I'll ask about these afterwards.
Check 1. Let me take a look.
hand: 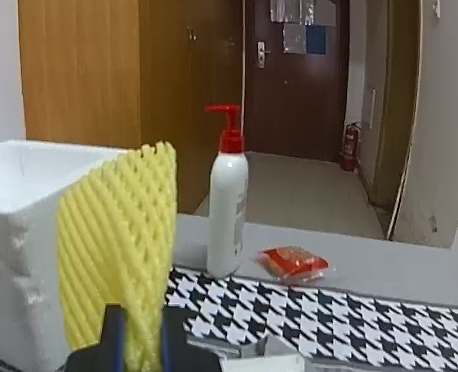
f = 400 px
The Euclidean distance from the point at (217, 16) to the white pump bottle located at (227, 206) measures 2.53 metres.
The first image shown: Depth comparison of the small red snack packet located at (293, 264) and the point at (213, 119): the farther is the point at (213, 119).
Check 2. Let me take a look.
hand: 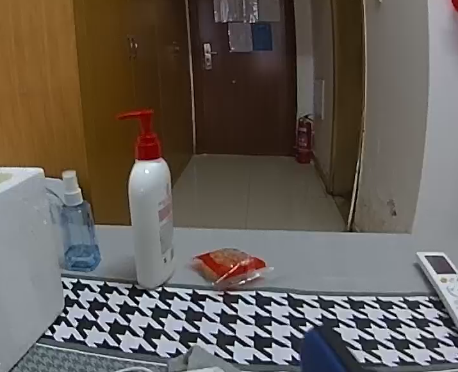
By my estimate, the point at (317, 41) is 3.33 metres from the camera.
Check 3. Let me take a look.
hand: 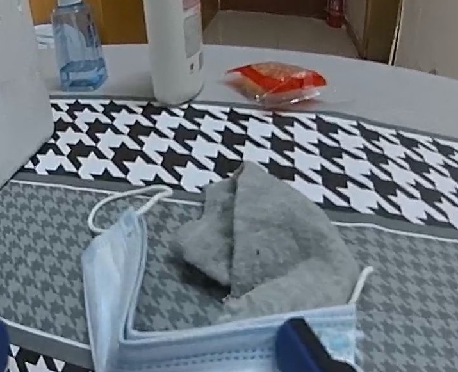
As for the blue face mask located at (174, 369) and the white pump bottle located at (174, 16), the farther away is the white pump bottle.
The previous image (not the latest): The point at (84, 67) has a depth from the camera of 1.42 metres.
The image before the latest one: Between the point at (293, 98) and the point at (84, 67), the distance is 2.73 metres.
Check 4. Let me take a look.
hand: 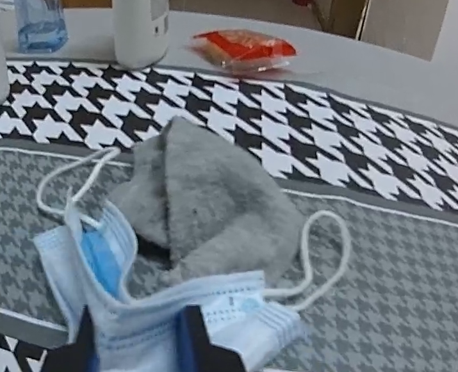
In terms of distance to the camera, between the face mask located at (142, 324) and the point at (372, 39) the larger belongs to the point at (372, 39).
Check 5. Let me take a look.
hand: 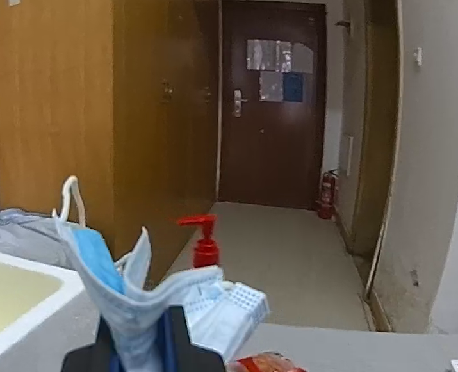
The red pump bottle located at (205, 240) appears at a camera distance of 0.39 metres.
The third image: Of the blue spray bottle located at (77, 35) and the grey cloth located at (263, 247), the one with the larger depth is the blue spray bottle.
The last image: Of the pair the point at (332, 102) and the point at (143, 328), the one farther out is the point at (332, 102).
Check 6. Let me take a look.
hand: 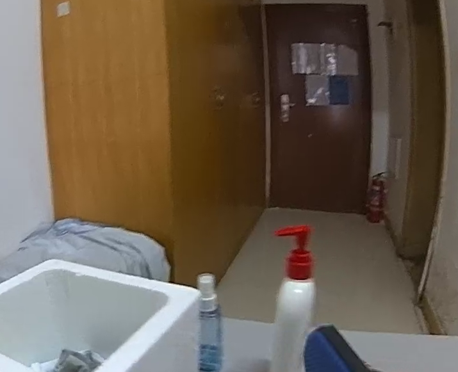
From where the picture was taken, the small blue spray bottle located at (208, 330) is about 0.44 metres away.
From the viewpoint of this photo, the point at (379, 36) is 3.45 metres away.
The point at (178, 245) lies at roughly 1.62 metres from the camera.
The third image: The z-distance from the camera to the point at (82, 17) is 0.33 metres.
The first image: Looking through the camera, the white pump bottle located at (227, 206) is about 0.44 metres away.
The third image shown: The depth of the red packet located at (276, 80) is 0.32 metres.
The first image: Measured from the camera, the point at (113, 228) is 0.14 metres away.
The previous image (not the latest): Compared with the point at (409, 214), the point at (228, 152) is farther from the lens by 2.26 metres.
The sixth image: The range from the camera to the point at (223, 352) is 0.47 metres.
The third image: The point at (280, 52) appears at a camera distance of 0.45 metres.
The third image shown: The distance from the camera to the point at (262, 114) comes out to 0.32 metres.
